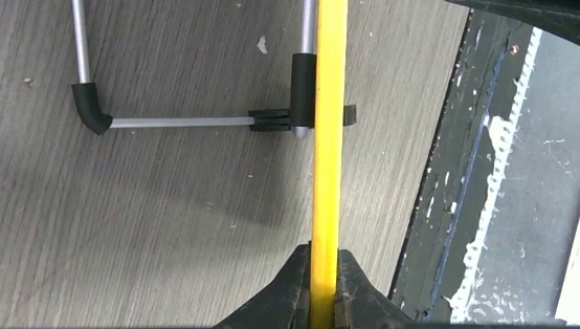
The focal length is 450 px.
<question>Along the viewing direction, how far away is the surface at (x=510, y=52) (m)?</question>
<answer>0.456 metres</answer>
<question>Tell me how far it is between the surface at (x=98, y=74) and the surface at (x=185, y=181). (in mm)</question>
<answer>73 millimetres</answer>
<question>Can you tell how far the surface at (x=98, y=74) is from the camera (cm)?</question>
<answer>24.1 centimetres</answer>
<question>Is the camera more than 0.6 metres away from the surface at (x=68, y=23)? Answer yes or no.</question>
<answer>no</answer>
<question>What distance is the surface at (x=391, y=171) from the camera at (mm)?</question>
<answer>377 millimetres</answer>
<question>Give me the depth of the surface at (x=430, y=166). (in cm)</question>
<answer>40.7 centimetres</answer>
